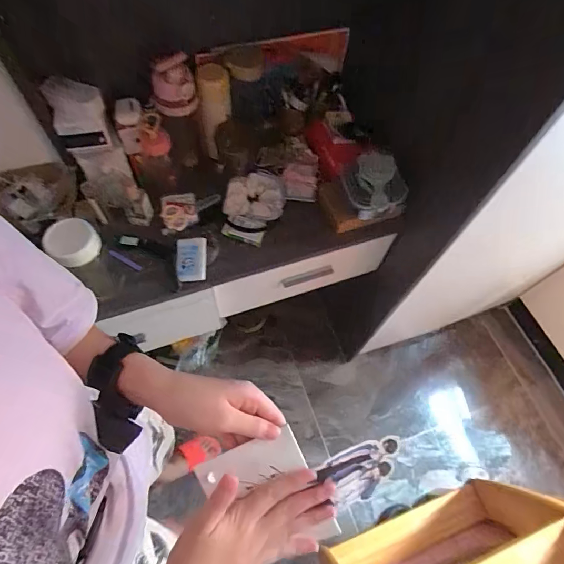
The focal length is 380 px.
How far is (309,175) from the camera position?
2.556ft

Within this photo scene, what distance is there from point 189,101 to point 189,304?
0.36 m

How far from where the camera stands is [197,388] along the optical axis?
34.3 cm

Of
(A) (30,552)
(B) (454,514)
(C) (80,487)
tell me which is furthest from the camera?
(B) (454,514)

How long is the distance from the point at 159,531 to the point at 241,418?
1.611ft

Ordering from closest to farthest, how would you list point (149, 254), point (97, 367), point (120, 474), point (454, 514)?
point (97, 367) → point (120, 474) → point (149, 254) → point (454, 514)

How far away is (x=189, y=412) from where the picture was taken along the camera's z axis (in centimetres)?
34.0

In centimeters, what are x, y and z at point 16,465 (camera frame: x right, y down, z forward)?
(-17.0, 11.8, 24.2)

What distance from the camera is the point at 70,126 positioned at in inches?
25.44

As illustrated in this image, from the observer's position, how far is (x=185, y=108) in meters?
0.66

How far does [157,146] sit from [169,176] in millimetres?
69

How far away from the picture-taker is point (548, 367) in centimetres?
152.4

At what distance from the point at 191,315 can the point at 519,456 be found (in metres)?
1.30

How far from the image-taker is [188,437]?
1202 mm

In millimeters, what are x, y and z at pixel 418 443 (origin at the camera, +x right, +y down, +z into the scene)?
(472, 557, 1302)

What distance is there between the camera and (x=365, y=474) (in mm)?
366

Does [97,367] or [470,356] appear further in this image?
[470,356]

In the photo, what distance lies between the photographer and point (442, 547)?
861 millimetres

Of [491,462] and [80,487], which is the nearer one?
[80,487]

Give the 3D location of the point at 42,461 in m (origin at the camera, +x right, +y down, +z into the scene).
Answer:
(-0.166, 0.124, 0.262)

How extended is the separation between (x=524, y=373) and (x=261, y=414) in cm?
154.2

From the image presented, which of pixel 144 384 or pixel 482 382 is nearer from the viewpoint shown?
pixel 144 384

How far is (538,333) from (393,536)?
3.463ft
